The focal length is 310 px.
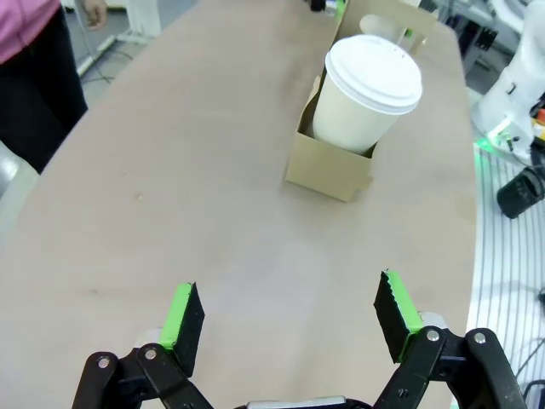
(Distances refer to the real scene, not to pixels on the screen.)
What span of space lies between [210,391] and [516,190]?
695 mm

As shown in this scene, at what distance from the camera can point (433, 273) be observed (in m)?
0.345

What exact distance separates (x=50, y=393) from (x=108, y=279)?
16.0cm

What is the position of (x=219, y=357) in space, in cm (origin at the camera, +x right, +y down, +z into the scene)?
(-5.3, 14.9, 28.3)

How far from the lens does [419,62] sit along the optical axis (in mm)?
544

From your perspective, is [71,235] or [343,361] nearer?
[343,361]

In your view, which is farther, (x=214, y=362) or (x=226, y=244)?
(x=226, y=244)

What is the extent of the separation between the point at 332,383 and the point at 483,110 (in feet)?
2.552

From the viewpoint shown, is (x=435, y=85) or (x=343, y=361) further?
(x=435, y=85)

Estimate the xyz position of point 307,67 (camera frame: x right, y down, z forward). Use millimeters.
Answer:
(60, -240, 487)

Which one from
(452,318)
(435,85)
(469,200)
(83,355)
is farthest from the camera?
(435,85)

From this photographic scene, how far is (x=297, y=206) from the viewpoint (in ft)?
1.204

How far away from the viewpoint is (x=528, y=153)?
26.51 inches

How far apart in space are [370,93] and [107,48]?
2163 mm

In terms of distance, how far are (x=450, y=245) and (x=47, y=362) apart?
1.710 ft

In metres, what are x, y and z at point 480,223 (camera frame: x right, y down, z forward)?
(0.447, 0.031, 0.559)

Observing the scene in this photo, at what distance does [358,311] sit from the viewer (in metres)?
0.318

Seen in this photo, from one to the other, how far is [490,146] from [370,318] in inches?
25.57

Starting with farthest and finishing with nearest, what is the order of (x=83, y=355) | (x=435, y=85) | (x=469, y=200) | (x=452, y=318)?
(x=435, y=85), (x=469, y=200), (x=452, y=318), (x=83, y=355)

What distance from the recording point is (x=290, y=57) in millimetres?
496

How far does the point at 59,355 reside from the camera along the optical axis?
25.9cm

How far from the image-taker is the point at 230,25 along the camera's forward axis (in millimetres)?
530

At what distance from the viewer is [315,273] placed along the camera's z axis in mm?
333
